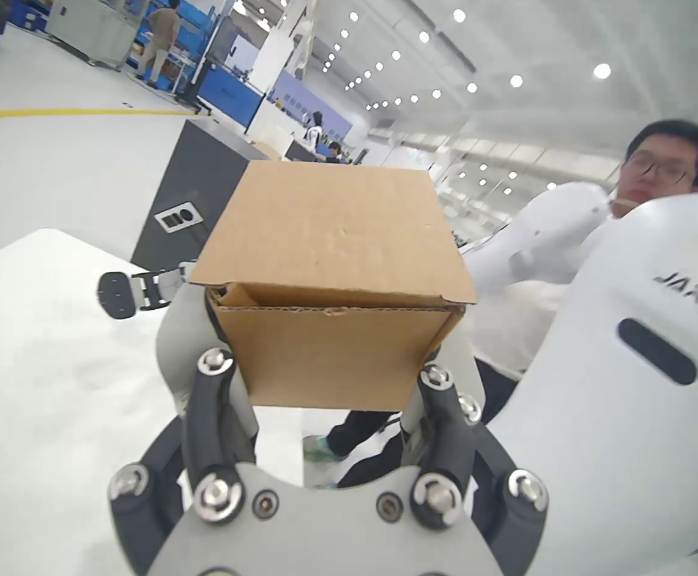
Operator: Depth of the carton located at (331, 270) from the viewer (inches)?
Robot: About 3.6 inches.
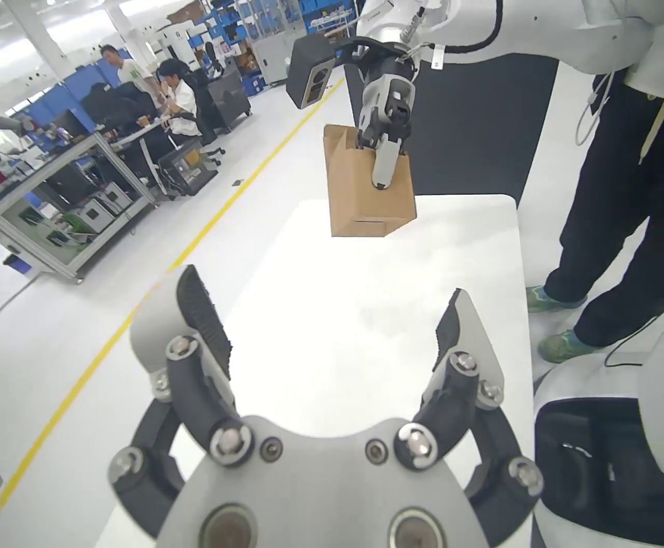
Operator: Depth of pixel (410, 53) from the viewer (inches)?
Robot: About 10.5 inches.
